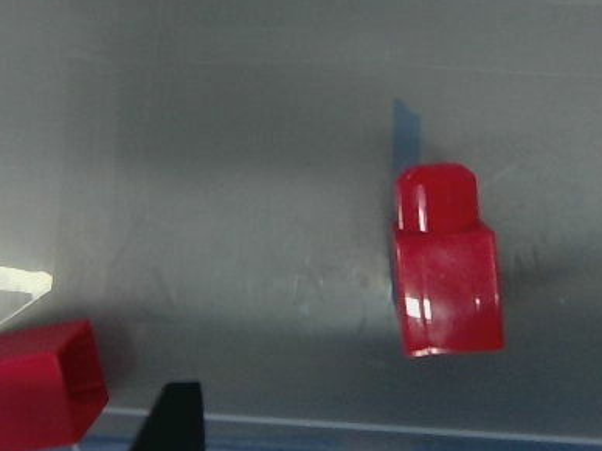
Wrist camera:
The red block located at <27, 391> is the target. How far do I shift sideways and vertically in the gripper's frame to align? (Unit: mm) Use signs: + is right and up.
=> (-117, -29)
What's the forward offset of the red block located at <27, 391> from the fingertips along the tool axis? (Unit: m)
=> 0.060
